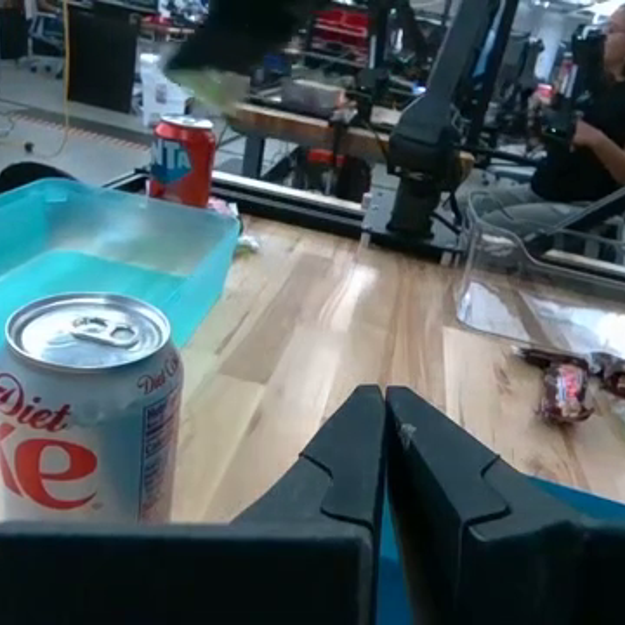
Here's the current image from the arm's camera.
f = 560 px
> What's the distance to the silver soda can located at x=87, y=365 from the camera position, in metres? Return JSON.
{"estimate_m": 0.180}
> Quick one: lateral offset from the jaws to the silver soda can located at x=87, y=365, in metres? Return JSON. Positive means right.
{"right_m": -0.090}
